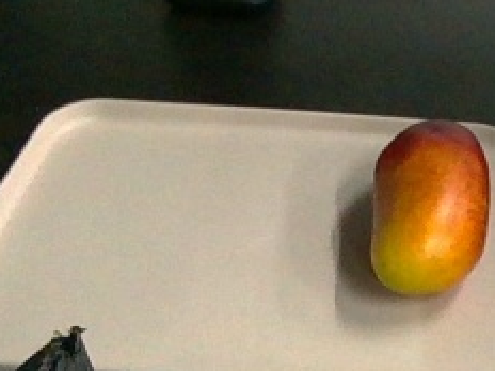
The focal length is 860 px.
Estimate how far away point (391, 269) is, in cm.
40.7
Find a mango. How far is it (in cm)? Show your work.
Location: (432, 184)
Edges: (374, 207), (487, 207)
Apparent size = 487 − 374 = 113 px
Actual size ≈ 5.6 cm
Depth = focal length × actual size / apparent size = 860 × 5.6 / 113 = 42.6 cm
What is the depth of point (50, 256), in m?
0.45
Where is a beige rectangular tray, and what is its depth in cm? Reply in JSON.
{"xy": [195, 233], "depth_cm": 46.6}
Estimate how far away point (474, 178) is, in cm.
43.2
